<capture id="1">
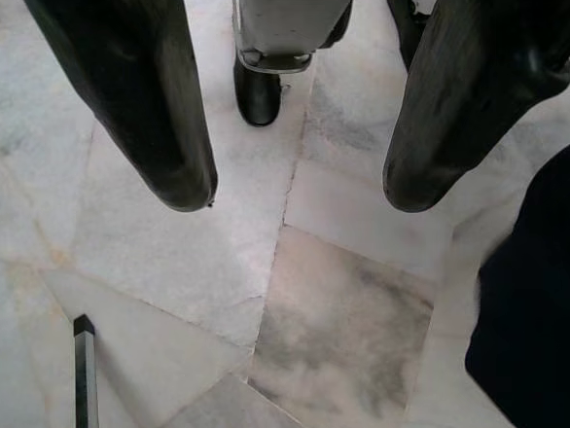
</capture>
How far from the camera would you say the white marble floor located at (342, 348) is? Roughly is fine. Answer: ~27 in.
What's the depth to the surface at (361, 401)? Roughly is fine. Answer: ~27 in.
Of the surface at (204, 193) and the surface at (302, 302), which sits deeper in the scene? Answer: The surface at (302, 302).
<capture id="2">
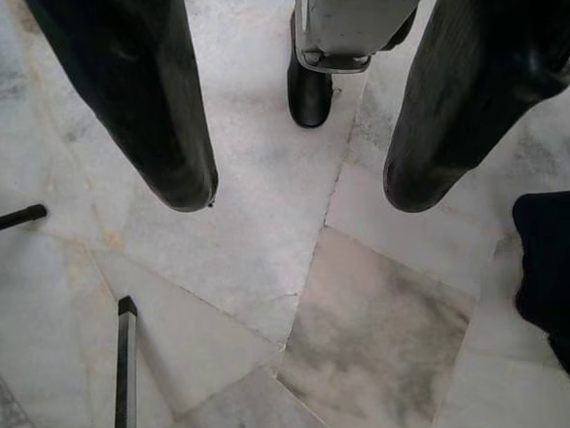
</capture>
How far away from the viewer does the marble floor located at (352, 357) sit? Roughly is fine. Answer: ~27 in.
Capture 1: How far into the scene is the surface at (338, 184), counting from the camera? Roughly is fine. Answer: ~26 in.
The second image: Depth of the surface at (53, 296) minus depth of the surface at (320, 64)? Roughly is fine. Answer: ~7 in.
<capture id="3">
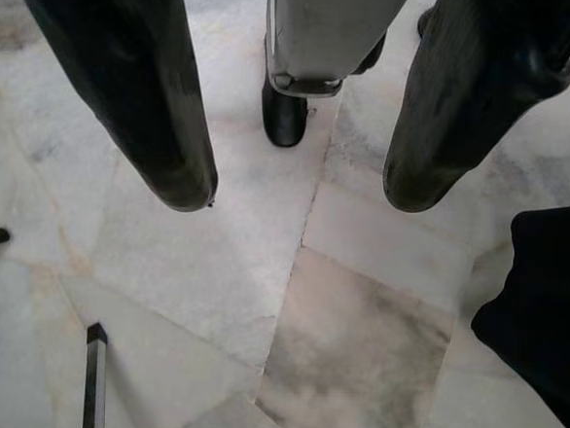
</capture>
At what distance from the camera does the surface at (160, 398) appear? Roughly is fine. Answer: ~25 in.
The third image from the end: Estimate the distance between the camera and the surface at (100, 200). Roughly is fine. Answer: ~25 in.
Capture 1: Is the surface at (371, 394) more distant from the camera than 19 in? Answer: Yes.
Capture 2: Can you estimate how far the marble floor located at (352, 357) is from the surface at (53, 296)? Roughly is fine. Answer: ~21 in.
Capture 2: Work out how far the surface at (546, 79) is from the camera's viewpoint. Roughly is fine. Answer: ~3 in.
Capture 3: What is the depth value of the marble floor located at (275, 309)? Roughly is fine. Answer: ~25 in.
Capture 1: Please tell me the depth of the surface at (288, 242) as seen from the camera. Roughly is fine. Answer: ~26 in.
